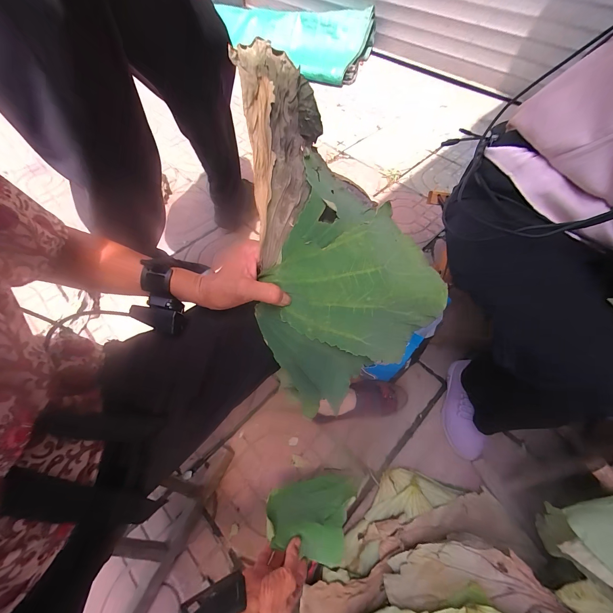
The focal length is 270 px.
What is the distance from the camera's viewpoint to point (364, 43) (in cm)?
164.8

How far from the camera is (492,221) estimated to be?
19.33 inches

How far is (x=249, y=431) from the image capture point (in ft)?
2.15

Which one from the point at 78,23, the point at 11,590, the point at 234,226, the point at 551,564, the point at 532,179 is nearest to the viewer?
the point at 11,590

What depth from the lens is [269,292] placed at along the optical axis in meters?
0.30

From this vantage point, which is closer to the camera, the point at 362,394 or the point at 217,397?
the point at 217,397

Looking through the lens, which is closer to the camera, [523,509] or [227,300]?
[227,300]

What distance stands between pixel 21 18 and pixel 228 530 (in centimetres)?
83.1

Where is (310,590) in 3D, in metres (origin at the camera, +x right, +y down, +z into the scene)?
(0.007, 0.520, 0.499)

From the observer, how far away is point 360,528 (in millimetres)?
567

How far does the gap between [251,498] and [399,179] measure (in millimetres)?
1262

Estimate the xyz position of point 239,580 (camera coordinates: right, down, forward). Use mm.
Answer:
(-82, 333, 331)

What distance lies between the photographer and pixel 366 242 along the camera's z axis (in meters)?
0.34

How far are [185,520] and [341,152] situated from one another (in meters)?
1.47

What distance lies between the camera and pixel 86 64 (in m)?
0.35

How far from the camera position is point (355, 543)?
1.810ft

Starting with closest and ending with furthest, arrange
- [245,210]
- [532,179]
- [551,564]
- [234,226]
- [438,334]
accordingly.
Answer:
[532,179]
[551,564]
[438,334]
[245,210]
[234,226]

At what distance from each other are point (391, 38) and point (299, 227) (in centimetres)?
215.6

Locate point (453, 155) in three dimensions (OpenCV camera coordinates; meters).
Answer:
(0.690, -0.707, 1.277)

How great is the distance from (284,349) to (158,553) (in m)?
0.52

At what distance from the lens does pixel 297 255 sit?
0.989 feet

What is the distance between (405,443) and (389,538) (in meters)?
0.19

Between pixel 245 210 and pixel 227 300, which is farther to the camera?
pixel 245 210
